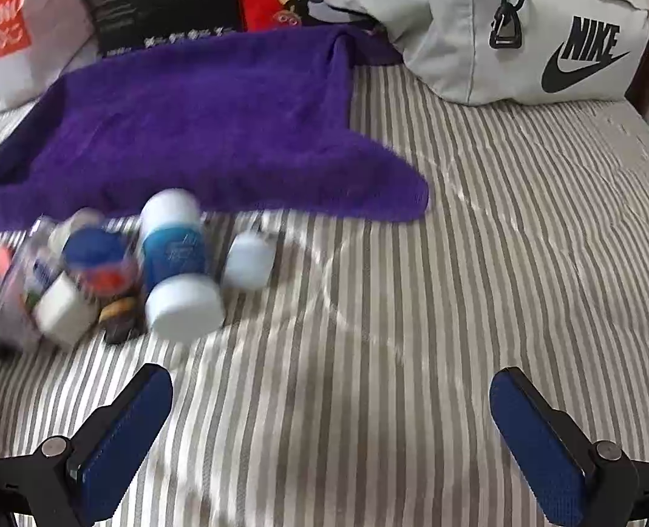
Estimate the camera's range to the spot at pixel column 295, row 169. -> The camera is 7.4 inches from the spot at pixel column 295, row 169.
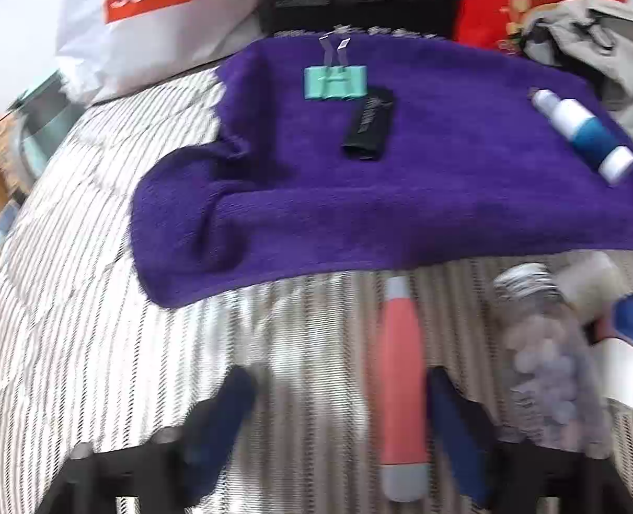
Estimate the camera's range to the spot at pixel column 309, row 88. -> The camera is 8.5 inches from the spot at pixel column 309, row 88.
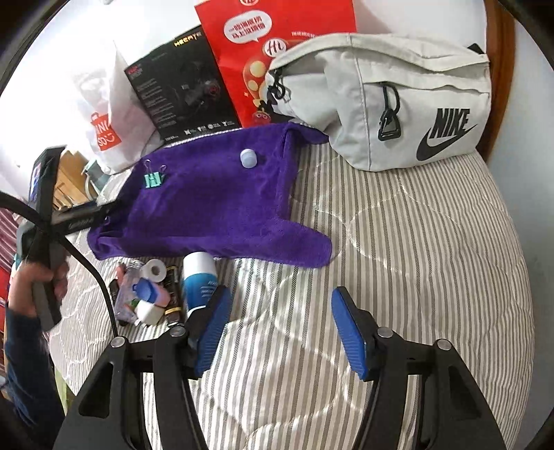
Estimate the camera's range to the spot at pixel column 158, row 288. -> The camera is 8.0 inches from the spot at pixel column 158, row 288.
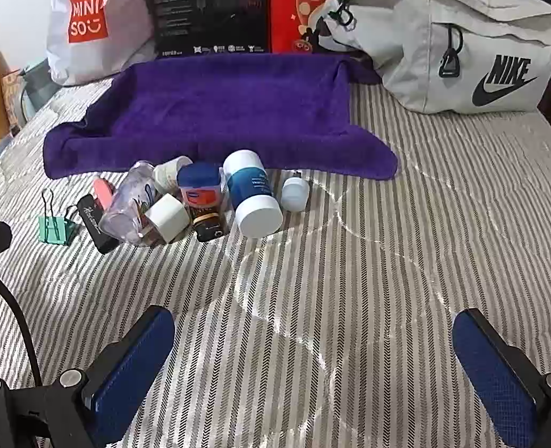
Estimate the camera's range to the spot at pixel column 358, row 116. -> The camera is 14.8 inches from the spot at pixel column 358, row 116.
